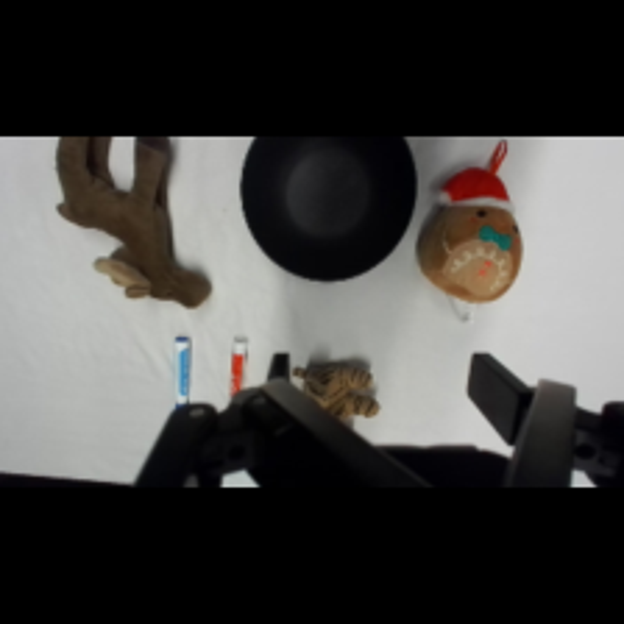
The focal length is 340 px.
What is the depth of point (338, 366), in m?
0.449
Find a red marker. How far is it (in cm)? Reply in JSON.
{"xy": [238, 366], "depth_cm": 45.1}
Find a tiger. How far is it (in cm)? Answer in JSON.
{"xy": [338, 385], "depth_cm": 43.7}
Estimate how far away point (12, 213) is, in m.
0.403
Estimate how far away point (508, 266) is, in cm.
34.1
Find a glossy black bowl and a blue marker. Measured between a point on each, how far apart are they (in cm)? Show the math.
Glossy black bowl: at (330, 204), depth: about 39.0 cm
Blue marker: at (182, 366), depth: about 45.3 cm
Difference across the image: about 27.7 cm
Depth difference = 45.3 - 39.0 = 6.3 cm
Straight-line distance = sqrt(difference across the image^2 + depth difference^2) = sqrt(27.7^2 + 6.3^2) = 28.4 cm
